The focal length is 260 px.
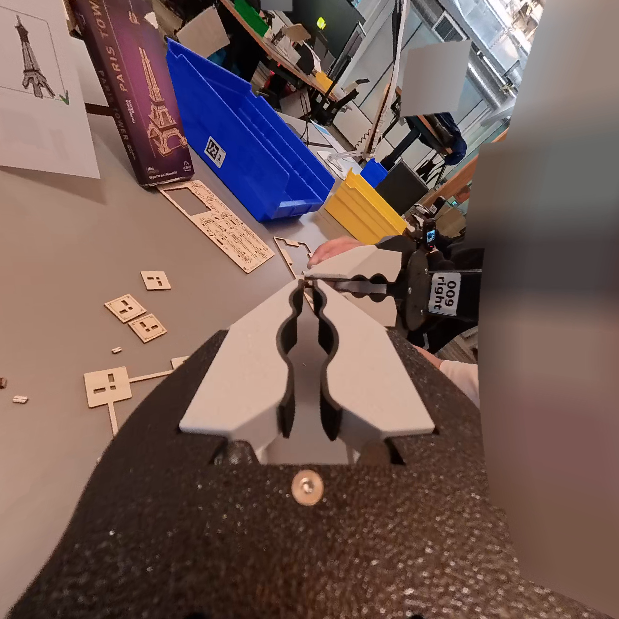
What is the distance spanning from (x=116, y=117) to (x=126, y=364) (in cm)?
27.7

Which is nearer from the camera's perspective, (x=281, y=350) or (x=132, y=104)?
(x=281, y=350)

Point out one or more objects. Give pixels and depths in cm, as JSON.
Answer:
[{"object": "punched wooden sheet", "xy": [217, 224], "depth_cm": 38.3}, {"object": "yellow bin", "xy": [365, 207], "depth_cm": 71.5}, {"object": "table", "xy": [67, 234], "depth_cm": 23.7}, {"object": "blue bin", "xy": [248, 134], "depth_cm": 39.6}, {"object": "purple model box", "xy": [134, 93], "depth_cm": 29.2}]

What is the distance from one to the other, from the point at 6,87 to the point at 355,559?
36.4 centimetres

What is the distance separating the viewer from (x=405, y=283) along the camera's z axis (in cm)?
22.6

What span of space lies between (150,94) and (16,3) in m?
0.13

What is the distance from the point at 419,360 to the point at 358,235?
73.1 centimetres

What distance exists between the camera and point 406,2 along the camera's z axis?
831 mm

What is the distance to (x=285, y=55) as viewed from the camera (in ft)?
10.05

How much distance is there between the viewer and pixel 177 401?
0.232ft

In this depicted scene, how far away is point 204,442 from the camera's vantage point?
0.201 ft

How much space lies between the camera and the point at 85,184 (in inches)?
10.98

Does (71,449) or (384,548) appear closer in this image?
(384,548)

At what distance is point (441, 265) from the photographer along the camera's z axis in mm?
1066

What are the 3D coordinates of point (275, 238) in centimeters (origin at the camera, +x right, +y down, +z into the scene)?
(-6.1, -12.8, 46.9)

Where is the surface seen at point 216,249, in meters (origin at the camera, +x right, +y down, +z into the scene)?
(-0.127, -0.082, 0.354)

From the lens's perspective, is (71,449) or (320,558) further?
(71,449)

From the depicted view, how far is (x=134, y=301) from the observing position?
0.784 feet
